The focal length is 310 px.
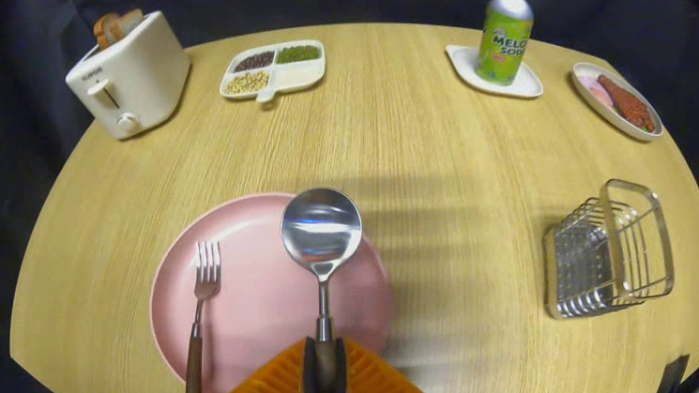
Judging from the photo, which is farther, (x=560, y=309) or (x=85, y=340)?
(x=85, y=340)

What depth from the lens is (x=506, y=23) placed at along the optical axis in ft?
0.917

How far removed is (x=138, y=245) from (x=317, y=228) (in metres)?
0.248

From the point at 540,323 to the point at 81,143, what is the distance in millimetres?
746

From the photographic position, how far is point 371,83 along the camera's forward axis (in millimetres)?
396

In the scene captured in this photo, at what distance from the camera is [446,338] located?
0.205 meters

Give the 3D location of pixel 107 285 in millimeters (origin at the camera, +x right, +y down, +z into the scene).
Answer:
(-265, 107, 247)

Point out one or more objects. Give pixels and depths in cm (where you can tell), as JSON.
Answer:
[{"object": "wire cutlery holder", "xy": [608, 249]}, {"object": "spoon", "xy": [321, 235], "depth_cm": 15.3}, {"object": "pink plate", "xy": [265, 295], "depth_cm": 23.3}]

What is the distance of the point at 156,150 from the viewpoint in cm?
36.0

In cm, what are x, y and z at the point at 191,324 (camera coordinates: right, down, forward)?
(-13.3, 12.3, 21.6)

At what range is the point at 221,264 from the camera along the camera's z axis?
0.815 ft

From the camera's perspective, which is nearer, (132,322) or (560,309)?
(560,309)

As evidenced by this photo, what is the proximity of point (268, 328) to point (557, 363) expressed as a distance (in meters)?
0.247

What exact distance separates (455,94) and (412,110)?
0.242 ft

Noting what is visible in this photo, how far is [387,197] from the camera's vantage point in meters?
0.285

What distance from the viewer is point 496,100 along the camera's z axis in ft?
1.176

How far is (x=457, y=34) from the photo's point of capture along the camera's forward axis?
48.7cm

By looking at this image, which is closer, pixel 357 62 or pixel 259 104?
pixel 259 104
